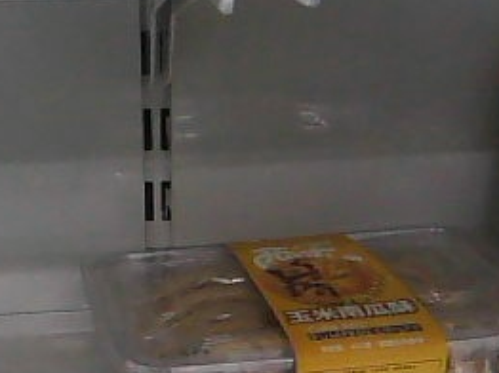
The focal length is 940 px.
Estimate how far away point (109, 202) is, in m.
0.636
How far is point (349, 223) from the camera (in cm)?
65.0
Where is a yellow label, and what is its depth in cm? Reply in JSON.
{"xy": [326, 343], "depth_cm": 44.2}
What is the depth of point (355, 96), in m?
0.617
